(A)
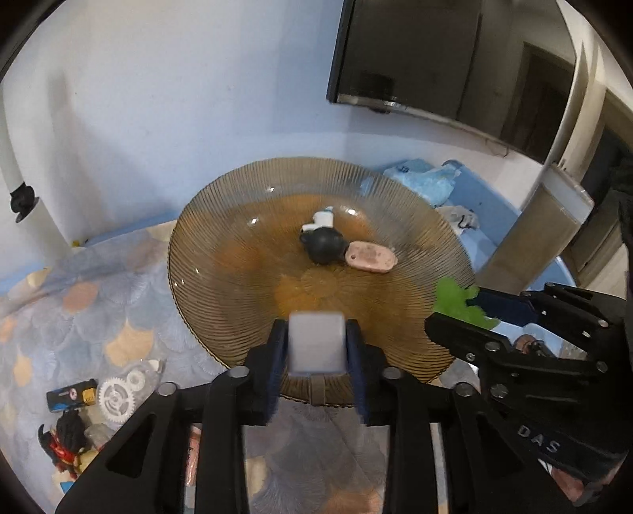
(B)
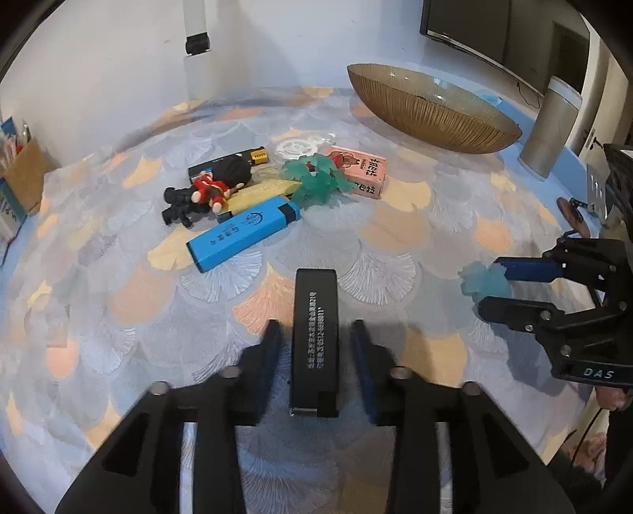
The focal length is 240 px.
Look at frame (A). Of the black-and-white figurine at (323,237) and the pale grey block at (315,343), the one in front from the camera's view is the pale grey block.
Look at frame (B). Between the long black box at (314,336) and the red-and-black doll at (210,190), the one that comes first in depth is the long black box.
